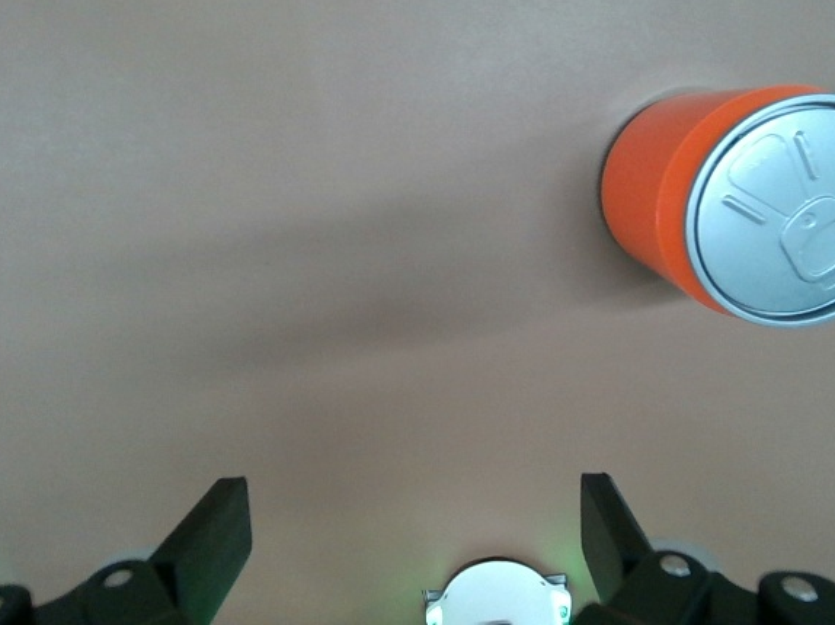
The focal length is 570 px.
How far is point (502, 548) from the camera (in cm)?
71.6
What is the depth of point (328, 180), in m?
0.588
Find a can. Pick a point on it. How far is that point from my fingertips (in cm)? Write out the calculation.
Where the fingertips would meet: pixel (416, 483), depth ≈ 16.4 cm
Can: pixel (764, 196), depth ≈ 38.6 cm
Forward = object depth - fingertip depth = 38.6 - 16.4 = 22.2 cm
Right of the fingertips ≈ 22.6 cm
Down from the fingertips ≈ -11.6 cm
Distance = √(forward² + right² + down²) = √(22.2² + 22.6² + (-11.6)²) = 33.7 cm
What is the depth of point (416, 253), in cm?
60.9
